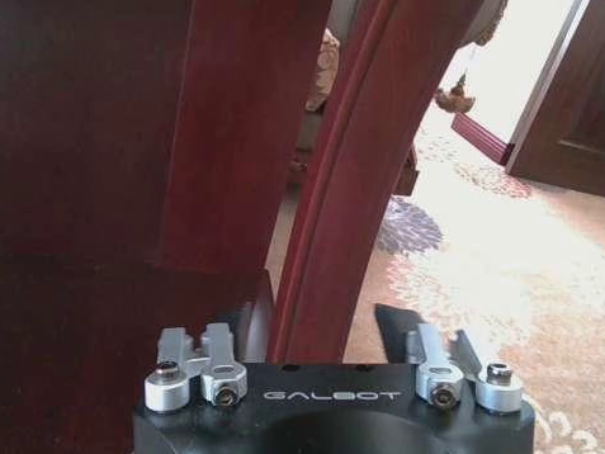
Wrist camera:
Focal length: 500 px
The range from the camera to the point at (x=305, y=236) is forty-two centimetres.
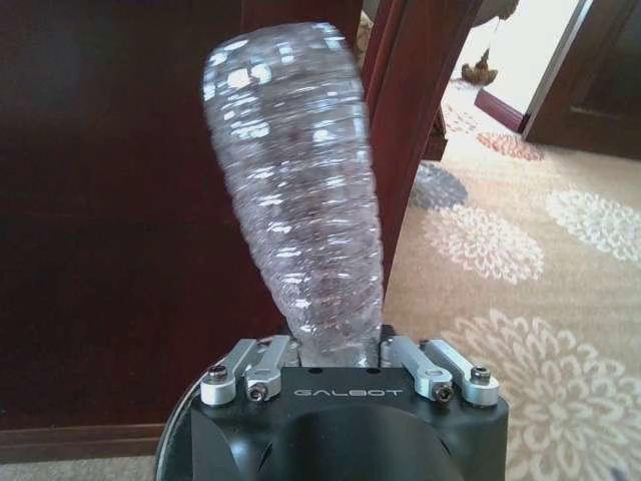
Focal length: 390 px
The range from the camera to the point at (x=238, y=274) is seventy centimetres.
